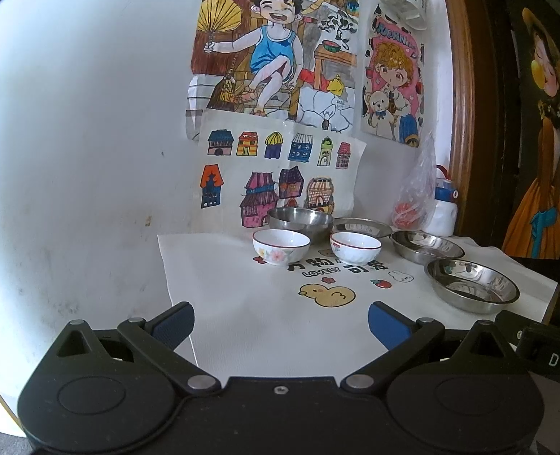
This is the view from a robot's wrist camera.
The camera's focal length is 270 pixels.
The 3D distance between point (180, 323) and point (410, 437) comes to 10.6 centimetres.
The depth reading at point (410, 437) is 3.6 centimetres.
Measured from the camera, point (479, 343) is 7.0 centimetres away.
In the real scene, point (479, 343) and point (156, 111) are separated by 50.1 centimetres, point to point.
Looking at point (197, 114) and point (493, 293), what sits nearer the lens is point (493, 293).
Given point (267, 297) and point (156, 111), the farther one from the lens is point (156, 111).
